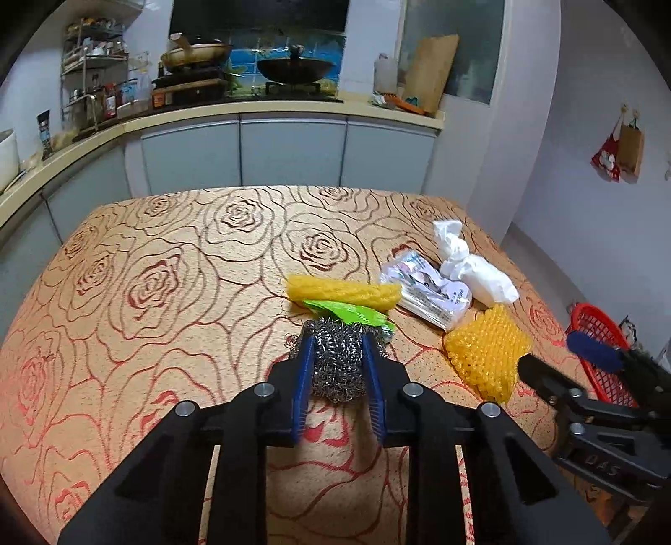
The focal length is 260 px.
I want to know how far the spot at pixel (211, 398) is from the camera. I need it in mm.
Roughly 135 mm.

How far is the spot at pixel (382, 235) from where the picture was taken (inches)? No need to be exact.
Roughly 12 in.

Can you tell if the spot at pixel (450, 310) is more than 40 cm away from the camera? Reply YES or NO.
NO.

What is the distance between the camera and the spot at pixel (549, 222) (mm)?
Roughly 1533 mm.

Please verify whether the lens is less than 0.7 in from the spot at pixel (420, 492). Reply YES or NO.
NO.

